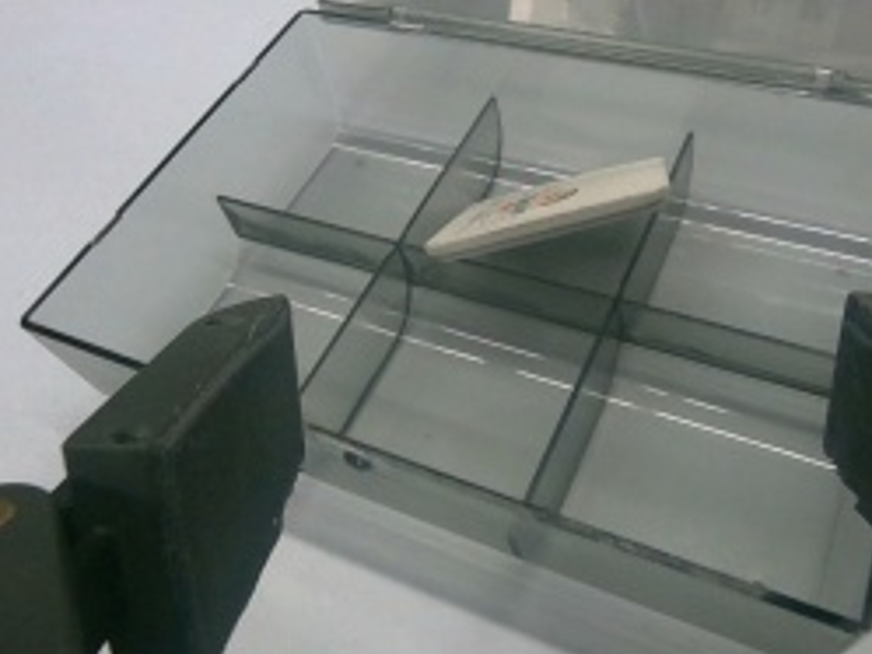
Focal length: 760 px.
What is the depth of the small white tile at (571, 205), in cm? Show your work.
Physical size ≈ 5.7 cm
Opposite edges: (424, 246), (667, 179)
Size in pixels = √((667 - 424)² + (246 - 179)²) = 252 px
Distance from the camera = focal length · physical size / size in pixels = 760 · 5.7 / 252 = 17.2 cm
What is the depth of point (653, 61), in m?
0.195
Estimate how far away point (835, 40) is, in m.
0.253
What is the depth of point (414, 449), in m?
0.189
